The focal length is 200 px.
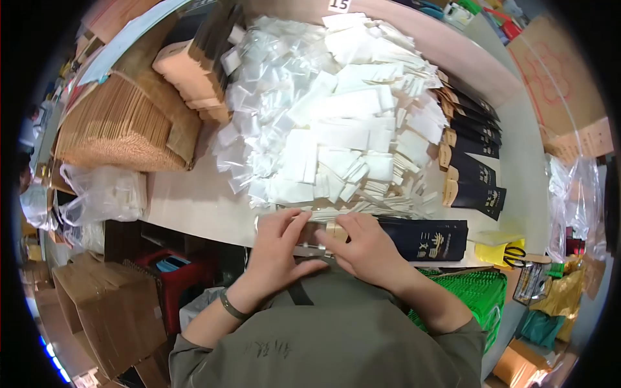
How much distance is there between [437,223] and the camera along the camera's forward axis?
0.368 meters

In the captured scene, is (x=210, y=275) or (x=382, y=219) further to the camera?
(x=210, y=275)

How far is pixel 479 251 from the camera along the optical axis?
0.415 m

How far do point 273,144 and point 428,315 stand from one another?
43.3cm

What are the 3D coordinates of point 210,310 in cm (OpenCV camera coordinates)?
(-17.5, 17.4, 26.1)

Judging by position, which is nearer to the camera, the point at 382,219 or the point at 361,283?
the point at 361,283

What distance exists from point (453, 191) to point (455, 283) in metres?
0.526

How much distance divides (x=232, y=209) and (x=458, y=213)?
0.564 meters

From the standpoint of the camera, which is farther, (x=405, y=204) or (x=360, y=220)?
(x=405, y=204)

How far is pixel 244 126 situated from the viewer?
0.368 m

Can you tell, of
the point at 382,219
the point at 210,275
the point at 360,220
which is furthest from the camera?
the point at 210,275

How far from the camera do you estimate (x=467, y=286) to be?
60.0cm

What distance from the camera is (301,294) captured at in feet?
0.997

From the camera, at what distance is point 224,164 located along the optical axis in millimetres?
402

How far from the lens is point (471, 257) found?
0.426 metres

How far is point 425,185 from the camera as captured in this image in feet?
1.441

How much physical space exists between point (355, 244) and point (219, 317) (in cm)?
24.7

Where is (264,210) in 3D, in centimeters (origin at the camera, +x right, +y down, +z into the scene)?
(-10.9, 1.0, 41.2)

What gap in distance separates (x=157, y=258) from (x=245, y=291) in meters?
0.808

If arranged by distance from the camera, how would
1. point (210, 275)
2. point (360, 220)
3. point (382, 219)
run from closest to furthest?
point (360, 220)
point (382, 219)
point (210, 275)

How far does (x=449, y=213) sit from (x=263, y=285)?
0.460m

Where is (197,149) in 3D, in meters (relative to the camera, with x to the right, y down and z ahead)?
(-0.294, -0.139, 0.418)

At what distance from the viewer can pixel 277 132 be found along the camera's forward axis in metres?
0.372
